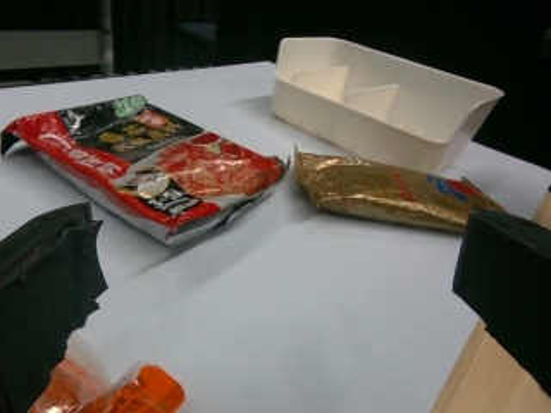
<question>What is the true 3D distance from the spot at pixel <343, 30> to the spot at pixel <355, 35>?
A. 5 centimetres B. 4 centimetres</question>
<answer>A</answer>
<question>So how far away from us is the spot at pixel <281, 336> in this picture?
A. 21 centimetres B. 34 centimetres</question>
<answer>A</answer>
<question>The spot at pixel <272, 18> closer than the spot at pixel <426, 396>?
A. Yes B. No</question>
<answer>B</answer>
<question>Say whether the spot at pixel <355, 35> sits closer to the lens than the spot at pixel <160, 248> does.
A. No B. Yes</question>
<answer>A</answer>
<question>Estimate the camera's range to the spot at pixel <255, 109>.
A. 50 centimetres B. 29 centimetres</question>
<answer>A</answer>
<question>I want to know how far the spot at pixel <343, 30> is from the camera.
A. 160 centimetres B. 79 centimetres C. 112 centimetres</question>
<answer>C</answer>
